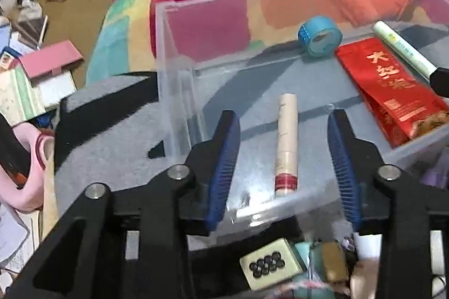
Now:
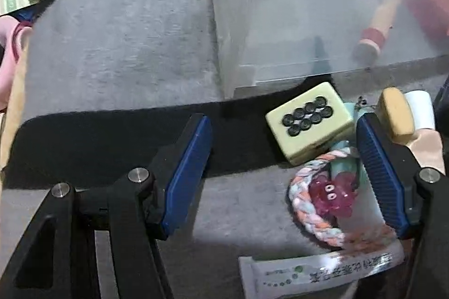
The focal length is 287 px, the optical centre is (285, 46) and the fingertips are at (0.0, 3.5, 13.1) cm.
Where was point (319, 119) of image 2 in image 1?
[274, 268]
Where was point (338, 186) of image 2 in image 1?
out of view
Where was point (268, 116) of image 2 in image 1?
[240, 261]
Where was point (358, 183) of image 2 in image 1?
out of view
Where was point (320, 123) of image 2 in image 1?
[275, 271]
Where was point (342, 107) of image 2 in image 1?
[292, 261]
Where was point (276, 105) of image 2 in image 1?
[245, 253]
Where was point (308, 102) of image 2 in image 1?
[267, 255]
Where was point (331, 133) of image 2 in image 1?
[283, 279]
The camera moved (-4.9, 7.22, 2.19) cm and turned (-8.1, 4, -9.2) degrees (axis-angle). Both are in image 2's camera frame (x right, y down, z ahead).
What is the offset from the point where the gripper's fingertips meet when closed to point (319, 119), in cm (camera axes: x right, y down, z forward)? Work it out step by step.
In image 1: (274, 268)
Lens distortion: too large to triangulate
Depth by eye ≈ 12.1 cm
Right of the camera = (x − centre x) × depth / focal length = (319 − 285) × 12.1 / 287 = 1.4 cm
Down from the camera = (y − centre y) × depth / focal length = (119 − 46) × 12.1 / 287 = 3.1 cm
Offset = (right, down, depth) − fingertips = (1.4, 3.1, 12.1) − (0.0, 3.5, 13.1) = (1.4, -0.4, -1.0) cm
Between the fingers? yes
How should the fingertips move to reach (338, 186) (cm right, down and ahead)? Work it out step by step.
In image 1: out of view, so can't triangulate
Depth by eye ≈ 11.1 cm
Right of the camera ≈ 2.3 cm
Down from the camera ≈ 6.0 cm
Offset = (right, down, depth) − fingertips = (2.3, 6.0, 11.1) − (0.0, 3.5, 13.1) = (2.3, 2.5, -2.0) cm
Between the fingers? no
